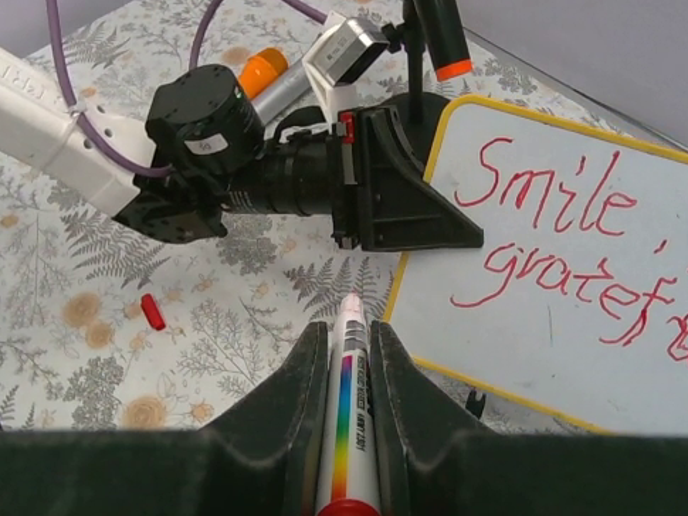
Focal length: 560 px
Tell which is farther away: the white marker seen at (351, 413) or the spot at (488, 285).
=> That would be the spot at (488, 285).
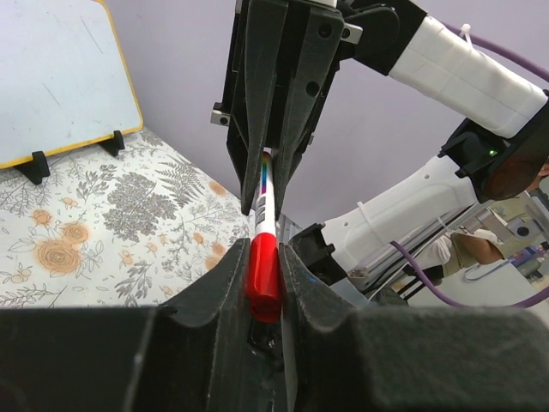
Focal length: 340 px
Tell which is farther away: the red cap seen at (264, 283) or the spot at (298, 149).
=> That would be the spot at (298, 149).
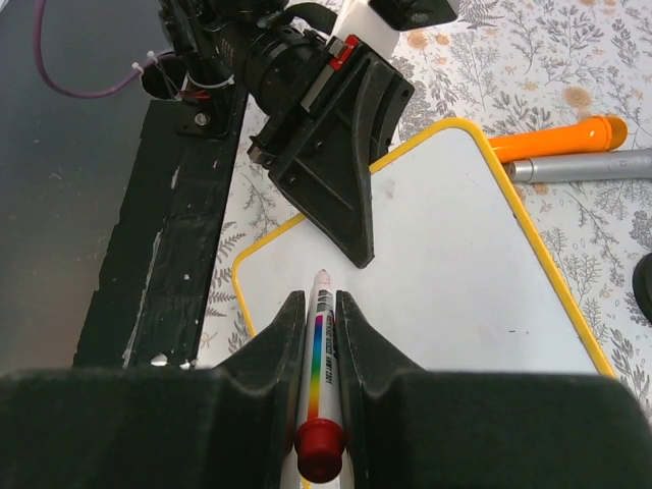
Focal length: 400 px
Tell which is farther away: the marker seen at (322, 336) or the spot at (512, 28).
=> That would be the spot at (512, 28).
